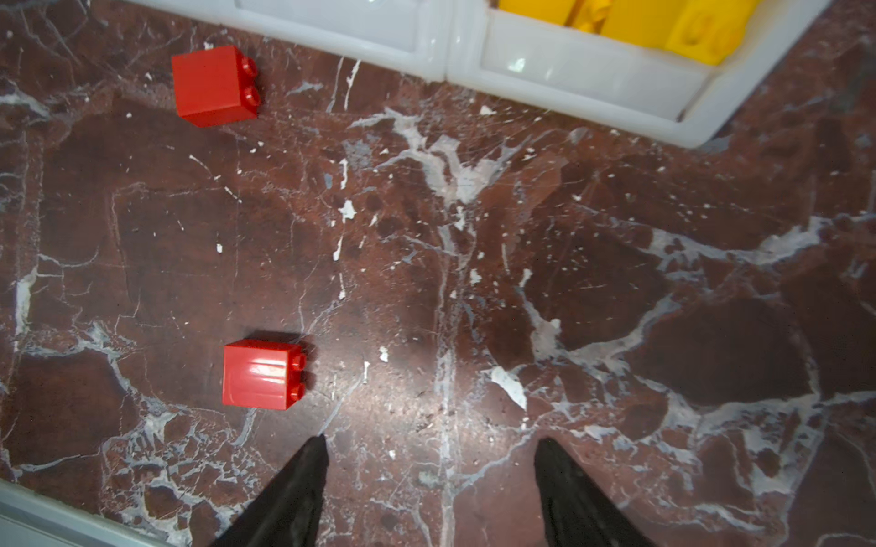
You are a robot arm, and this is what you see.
**If the red lego located at (214,74)'s image x-coordinate (increasing rightward) were mistakenly reported using the yellow lego located at (698,29)'s, would the value be too large or too small?**
Too large

**Suppose a sound pulse were emitted from the camera. Which would it hit later, the yellow lego located at (698,29) or the red lego located at (214,74)?**
The red lego

**After a horizontal flip of the image, would the red lego located at (214,74) sit on the right side of the yellow lego located at (698,29)?**
Yes

